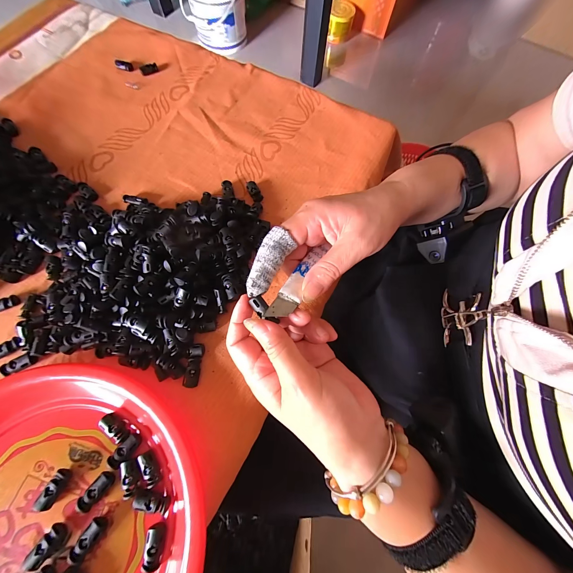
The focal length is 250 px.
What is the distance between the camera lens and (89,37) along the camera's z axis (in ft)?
1.356

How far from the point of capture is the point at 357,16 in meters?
1.223

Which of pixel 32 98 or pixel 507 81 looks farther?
pixel 507 81

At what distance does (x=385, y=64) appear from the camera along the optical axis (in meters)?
1.352

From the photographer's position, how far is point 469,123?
1.548 metres

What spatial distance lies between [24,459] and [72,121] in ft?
1.368

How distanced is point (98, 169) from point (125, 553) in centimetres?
41.0

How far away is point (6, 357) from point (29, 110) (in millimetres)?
356

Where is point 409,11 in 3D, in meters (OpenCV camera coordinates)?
(0.653, -1.455, 1.317)

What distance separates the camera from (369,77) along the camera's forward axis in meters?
1.358

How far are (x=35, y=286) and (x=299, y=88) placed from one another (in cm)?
44.3

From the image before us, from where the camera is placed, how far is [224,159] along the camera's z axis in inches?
13.39

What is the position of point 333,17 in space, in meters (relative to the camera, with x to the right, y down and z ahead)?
(0.214, -1.231, 1.139)

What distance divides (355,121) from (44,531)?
0.559 m

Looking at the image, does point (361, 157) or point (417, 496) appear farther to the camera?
point (361, 157)

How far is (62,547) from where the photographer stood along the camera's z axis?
0.198 metres

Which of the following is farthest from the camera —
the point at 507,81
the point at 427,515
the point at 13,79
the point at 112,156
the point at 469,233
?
the point at 507,81

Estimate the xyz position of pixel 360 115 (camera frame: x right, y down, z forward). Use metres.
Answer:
(0.111, -0.258, 0.375)

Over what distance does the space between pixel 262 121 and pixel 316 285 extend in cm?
30.4

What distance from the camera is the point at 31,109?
14.09 inches

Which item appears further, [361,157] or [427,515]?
[361,157]

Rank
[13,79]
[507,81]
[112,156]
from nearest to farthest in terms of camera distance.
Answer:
[112,156] → [13,79] → [507,81]

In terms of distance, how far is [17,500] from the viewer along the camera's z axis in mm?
209
